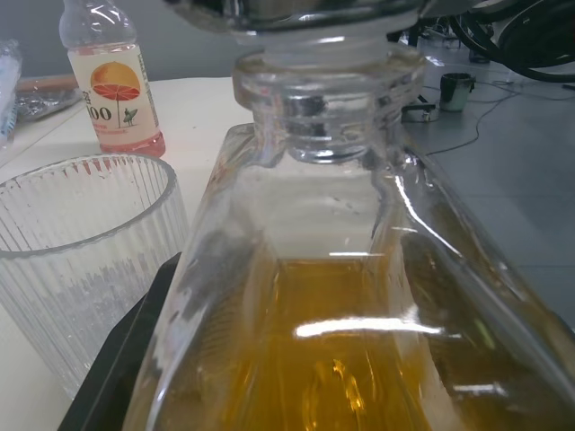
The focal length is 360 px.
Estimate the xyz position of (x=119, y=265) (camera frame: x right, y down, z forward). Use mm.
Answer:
(-51, 16, 108)

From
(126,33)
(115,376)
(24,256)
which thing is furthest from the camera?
(126,33)

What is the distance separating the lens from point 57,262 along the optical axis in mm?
100

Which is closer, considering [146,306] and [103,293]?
[146,306]

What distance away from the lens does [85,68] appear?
0.302 meters

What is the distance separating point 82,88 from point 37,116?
0.686 feet

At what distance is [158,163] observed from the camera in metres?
0.148

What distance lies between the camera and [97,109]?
1.046 ft

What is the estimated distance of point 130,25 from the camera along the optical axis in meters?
0.302

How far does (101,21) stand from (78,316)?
275mm

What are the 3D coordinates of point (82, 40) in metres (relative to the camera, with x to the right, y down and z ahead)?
(-0.173, -0.144, 0.294)

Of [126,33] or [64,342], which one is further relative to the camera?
[126,33]

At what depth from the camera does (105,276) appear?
10.7 centimetres

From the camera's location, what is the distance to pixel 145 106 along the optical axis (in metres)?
0.321

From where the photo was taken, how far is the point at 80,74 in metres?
0.307

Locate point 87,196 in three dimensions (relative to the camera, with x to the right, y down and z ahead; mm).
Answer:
(-83, -7, 145)

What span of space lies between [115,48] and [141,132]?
2.83 inches

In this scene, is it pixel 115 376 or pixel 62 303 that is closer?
pixel 115 376

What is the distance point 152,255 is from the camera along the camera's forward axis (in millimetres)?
115

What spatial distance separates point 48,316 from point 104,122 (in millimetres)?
259

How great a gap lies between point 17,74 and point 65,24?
16.6 centimetres

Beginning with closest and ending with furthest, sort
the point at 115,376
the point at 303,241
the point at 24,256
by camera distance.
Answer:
the point at 115,376
the point at 24,256
the point at 303,241
